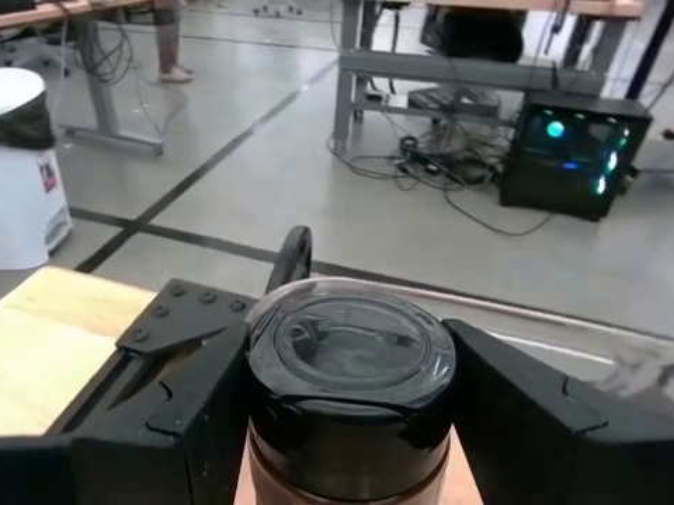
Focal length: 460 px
What is the true 3D distance from point (x=292, y=462) to the black-lidded jar located at (x=351, y=357)?

2.3cm.

i need the depth for the black-lidded jar located at (x=351, y=357)

9.1cm.

Quick sanity check: point (x=409, y=338) more than 20cm out from the camera?

No.

Can you tell how far point (x=531, y=166) is from the camera?

209.1cm.

Depth to point (x=40, y=257), please.

163.5cm.

